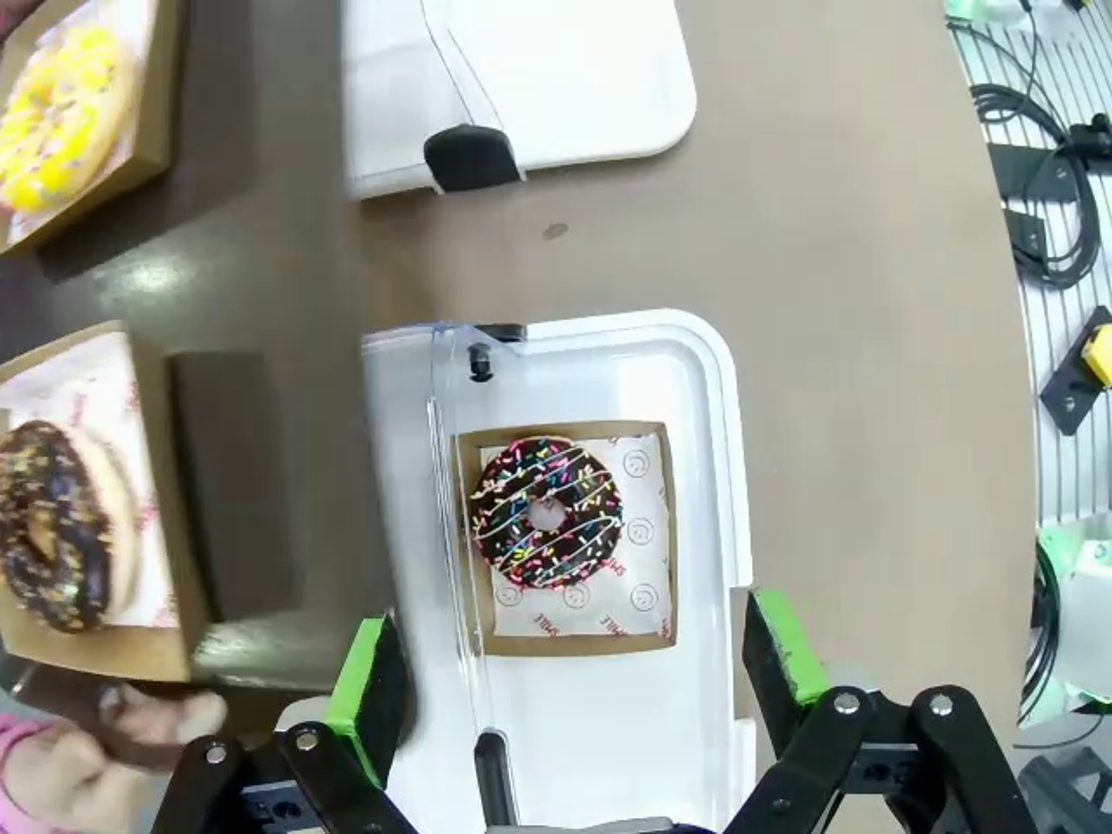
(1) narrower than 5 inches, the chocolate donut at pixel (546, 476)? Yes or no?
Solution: Yes.
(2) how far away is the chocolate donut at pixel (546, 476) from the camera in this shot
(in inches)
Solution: 14.6
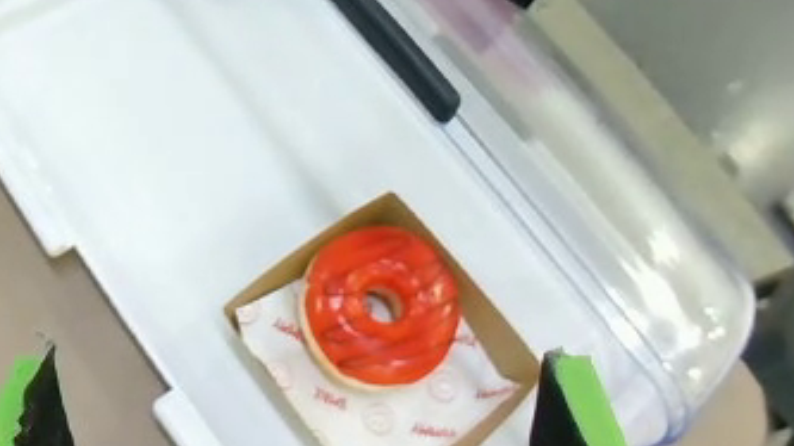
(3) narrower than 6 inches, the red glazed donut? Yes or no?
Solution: Yes.
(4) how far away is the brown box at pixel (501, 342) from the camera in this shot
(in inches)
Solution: 19.1
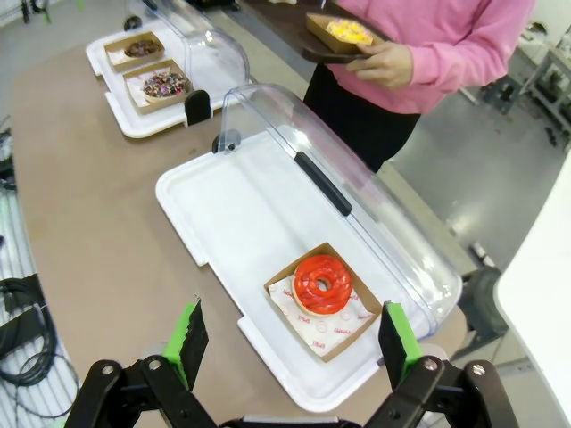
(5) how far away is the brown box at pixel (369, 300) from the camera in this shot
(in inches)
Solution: 19.1
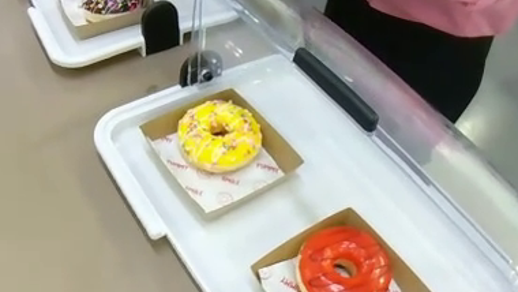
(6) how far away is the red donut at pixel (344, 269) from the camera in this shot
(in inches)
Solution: 18.5
